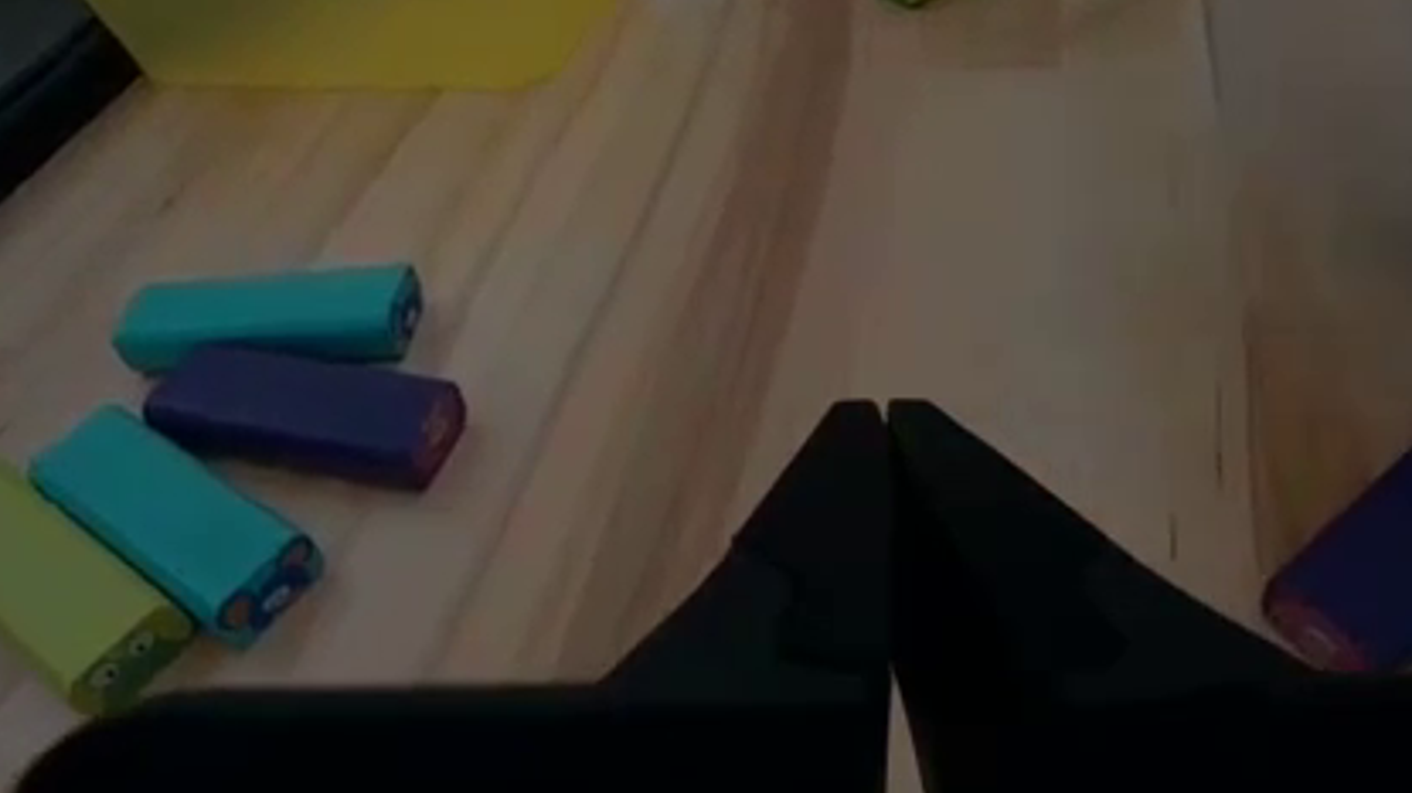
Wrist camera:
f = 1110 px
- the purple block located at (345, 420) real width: 2.5 centimetres.
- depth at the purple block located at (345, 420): 25.5 centimetres.
